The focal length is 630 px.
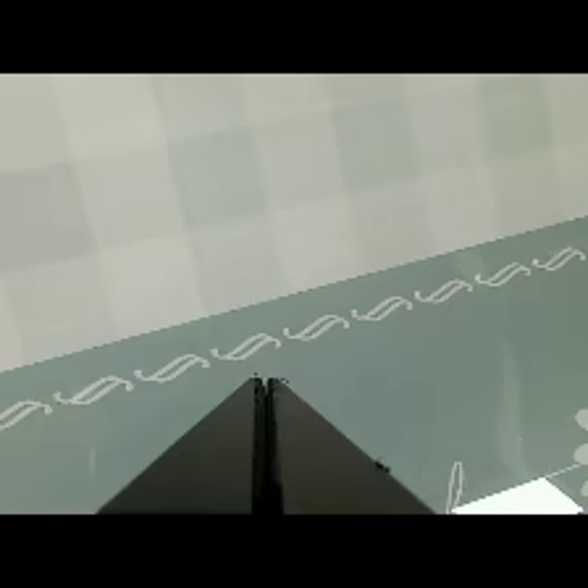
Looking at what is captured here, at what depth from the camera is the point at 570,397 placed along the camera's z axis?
13.64 inches

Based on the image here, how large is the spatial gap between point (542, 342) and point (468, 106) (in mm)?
131

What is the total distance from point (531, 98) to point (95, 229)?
0.229 meters

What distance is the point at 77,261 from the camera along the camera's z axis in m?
0.268

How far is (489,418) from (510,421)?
0.013 m

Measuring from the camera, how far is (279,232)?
0.292 metres

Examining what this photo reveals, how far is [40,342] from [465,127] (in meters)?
0.226

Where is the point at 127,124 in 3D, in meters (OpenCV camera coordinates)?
(-0.063, -0.077, 0.269)

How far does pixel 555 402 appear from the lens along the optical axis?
13.54 inches

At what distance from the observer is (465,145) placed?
0.316 metres

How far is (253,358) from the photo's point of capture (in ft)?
0.963

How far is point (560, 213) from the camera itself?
0.336 m

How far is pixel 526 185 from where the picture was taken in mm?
329

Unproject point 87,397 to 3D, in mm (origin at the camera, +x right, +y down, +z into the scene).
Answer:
(-81, 41, 273)

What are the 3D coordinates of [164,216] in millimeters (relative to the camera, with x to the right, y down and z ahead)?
(-48, -38, 276)

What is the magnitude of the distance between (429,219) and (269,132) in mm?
91

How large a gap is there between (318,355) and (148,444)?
8.9cm

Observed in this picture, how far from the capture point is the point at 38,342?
266 millimetres
